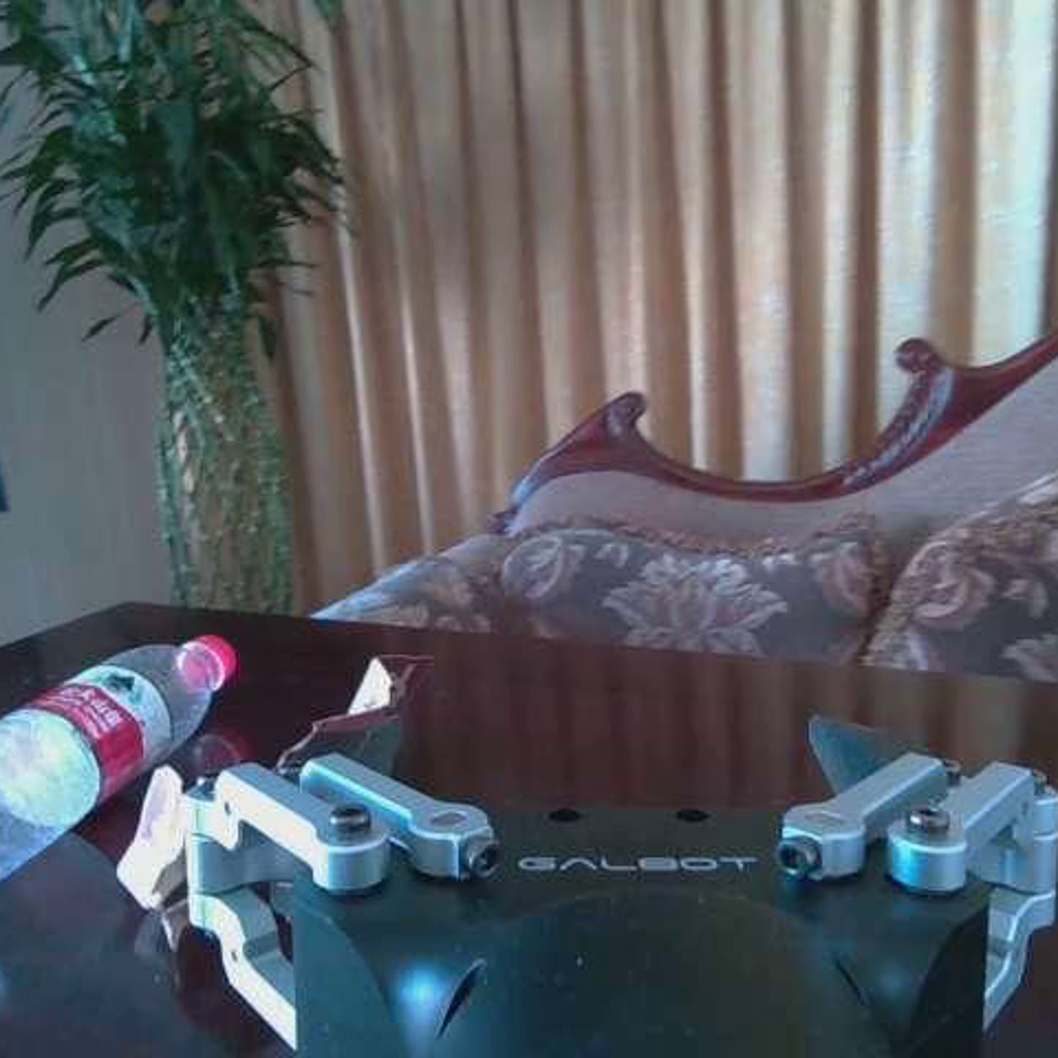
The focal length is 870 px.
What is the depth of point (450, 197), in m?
2.42
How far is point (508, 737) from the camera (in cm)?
48.0
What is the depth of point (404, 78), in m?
2.39
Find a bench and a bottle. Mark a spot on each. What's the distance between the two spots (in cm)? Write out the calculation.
Bench: pixel (752, 728), depth ≈ 46.9 cm
Bottle: pixel (49, 763), depth ≈ 38.6 cm
Offset across the image ≈ 33.5 cm
Depth offset = 46.9 - 38.6 = 8.3 cm
Total distance = sqrt(offset across the image^2 + depth offset^2) = sqrt(33.5^2 + 8.3^2) = 34.5 cm
